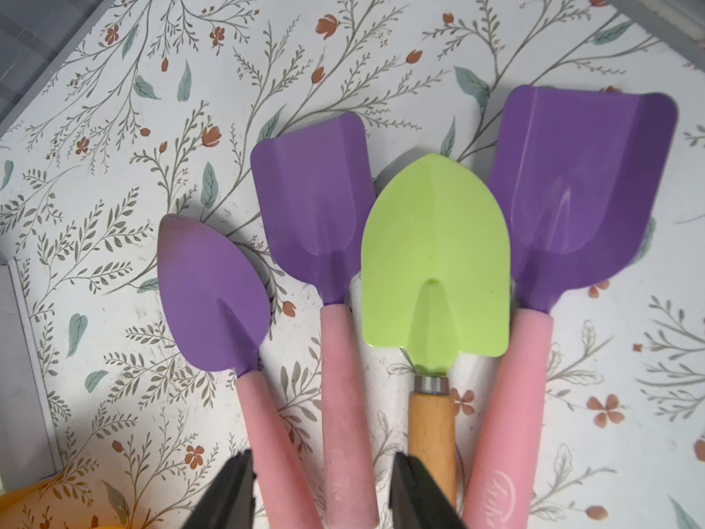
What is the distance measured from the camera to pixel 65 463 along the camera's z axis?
26.1 centimetres

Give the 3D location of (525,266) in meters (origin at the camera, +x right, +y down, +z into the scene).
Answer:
(0.086, 0.001, 0.196)

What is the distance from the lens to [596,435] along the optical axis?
18.4cm

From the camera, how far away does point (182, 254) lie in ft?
0.793

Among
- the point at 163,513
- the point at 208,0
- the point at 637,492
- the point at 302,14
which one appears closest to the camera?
the point at 637,492

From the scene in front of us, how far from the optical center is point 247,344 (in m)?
0.233

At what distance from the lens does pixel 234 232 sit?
9.91 inches

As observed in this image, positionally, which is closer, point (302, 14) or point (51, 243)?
point (302, 14)

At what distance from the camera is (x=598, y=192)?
189 mm

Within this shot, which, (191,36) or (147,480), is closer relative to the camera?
(147,480)

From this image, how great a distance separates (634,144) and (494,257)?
7.6cm

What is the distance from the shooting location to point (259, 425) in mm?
207

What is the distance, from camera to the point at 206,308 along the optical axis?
241mm

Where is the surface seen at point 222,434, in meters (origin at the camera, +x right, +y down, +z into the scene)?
(-0.083, 0.100, 0.233)

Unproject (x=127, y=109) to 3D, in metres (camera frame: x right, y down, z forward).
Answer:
(-0.183, -0.116, 0.291)

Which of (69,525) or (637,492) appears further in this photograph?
(69,525)

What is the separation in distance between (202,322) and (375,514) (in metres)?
0.146

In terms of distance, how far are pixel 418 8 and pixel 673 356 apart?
0.724 feet

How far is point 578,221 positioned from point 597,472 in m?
0.109

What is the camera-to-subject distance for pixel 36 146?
1.039ft

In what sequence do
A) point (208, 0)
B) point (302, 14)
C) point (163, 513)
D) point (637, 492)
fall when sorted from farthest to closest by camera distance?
point (208, 0) > point (302, 14) > point (163, 513) > point (637, 492)

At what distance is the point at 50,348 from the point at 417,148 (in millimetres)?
308

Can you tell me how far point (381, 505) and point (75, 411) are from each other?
0.753ft
